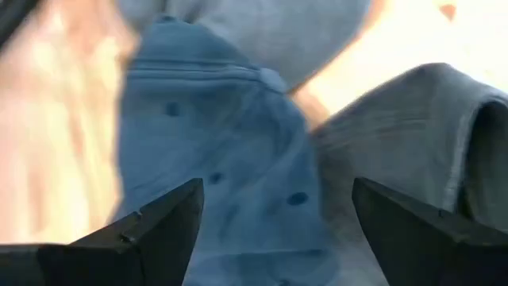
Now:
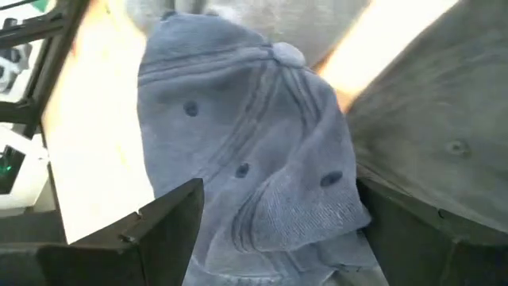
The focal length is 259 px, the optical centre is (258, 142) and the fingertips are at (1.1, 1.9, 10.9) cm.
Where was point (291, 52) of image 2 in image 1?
[275, 79]
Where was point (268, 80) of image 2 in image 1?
[250, 99]
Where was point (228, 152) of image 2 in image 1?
[204, 158]
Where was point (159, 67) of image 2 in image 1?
[150, 66]
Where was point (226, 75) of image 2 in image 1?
[213, 86]
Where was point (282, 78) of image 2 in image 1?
[263, 99]
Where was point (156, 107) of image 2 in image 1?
[139, 103]
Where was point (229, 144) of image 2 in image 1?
[206, 151]
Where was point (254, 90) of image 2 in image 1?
[236, 105]
